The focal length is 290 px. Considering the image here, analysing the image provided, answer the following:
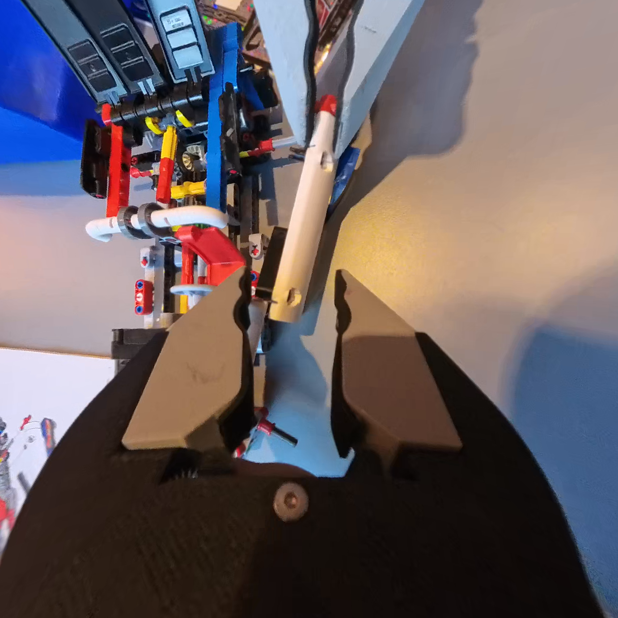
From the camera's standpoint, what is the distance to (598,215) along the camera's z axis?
0.148 m

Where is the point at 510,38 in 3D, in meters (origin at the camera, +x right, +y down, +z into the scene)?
(0.109, -0.148, 0.159)

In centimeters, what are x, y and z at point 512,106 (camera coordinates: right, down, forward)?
(10.8, -10.9, 15.8)

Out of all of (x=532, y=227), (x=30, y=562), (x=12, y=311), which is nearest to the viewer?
(x=30, y=562)

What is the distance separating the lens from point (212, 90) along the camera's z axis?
146 mm

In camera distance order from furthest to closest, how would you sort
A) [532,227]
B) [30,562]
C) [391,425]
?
[532,227], [391,425], [30,562]

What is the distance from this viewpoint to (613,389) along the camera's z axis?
144 millimetres

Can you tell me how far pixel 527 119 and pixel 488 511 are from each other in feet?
0.618

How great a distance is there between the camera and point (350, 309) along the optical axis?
0.342ft

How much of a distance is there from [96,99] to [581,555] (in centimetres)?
33.1

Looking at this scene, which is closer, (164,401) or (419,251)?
(164,401)

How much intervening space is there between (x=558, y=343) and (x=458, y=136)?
12.0 cm

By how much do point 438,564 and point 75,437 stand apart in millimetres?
72

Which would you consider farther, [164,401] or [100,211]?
[100,211]

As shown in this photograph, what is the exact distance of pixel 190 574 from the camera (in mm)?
43

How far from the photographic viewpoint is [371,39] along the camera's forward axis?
0.333ft

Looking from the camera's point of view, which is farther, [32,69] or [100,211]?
[32,69]

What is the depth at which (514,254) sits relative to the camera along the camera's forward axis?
15.5cm

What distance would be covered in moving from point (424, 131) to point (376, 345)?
0.145 meters

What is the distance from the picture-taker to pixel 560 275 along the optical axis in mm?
150

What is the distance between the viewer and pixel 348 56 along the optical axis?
0.110 meters

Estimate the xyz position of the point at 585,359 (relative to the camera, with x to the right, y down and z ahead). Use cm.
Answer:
(13.0, 2.3, 14.7)

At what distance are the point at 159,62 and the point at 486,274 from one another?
20.6cm
